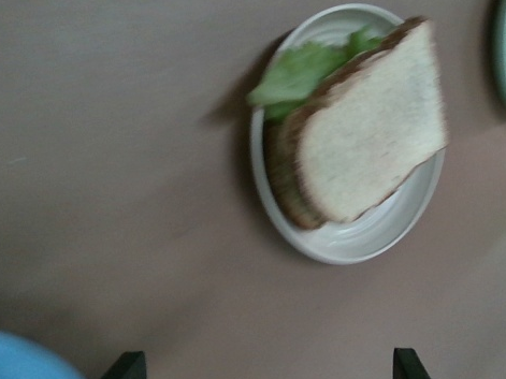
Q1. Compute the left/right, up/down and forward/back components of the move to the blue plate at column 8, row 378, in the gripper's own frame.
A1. 14.4 centimetres left, 3.7 centimetres down, 5.1 centimetres forward

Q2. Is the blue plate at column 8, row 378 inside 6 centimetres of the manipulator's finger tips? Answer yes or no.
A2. No

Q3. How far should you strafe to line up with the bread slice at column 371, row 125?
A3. 6.1 centimetres right

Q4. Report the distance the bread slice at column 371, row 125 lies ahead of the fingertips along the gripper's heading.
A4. 13.9 centimetres

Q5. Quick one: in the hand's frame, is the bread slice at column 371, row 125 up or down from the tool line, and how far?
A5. 10.3 centimetres up

